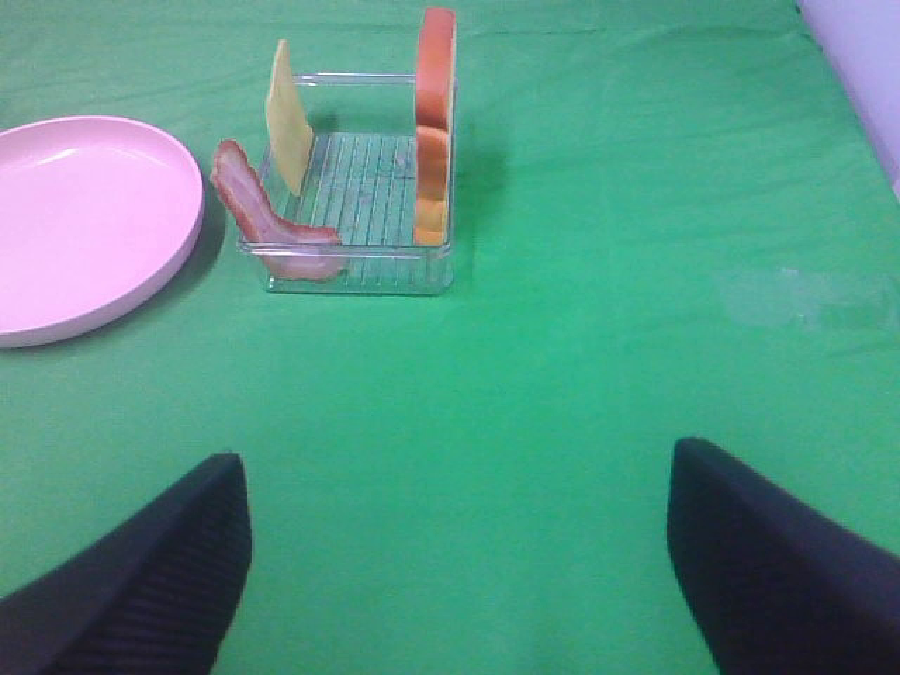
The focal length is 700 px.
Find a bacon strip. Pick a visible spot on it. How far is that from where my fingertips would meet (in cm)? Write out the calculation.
Where the fingertips would meet: at (451, 495), depth ≈ 12.0 cm
Bacon strip: at (235, 182), depth ≈ 43.1 cm
Forward = object depth − fingertip depth = 43.1 − 12.0 = 31.1 cm
Right of the fingertips ≈ -13.1 cm
Down from the fingertips ≈ -11.1 cm
Distance = √(forward² + right² + down²) = √(31.1² + (-13.1)² + (-11.1)²) = 35.5 cm
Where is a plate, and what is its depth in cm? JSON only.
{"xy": [101, 193], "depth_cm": 51.7}
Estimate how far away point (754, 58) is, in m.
0.654
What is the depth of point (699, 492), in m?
0.107
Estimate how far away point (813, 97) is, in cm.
61.6
